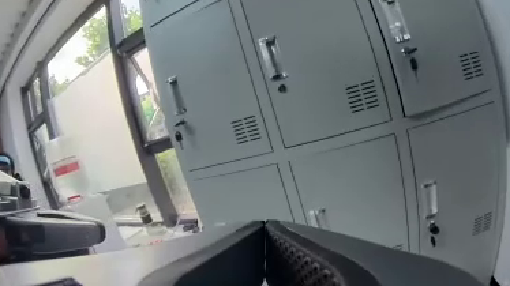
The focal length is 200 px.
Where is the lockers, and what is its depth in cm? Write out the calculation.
Pixel: (315, 55)
Endpoints: (264, 67), (369, 36)
Size in the image = √((369 - 264)² + (67 - 36)²) = 109 px
True size ≈ 25.3 cm
Depth = focal length × true size / size in the image = 200 × 25.3 / 109 = 46.4 cm
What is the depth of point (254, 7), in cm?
46.6
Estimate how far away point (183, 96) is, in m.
0.530
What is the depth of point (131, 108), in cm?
147.9
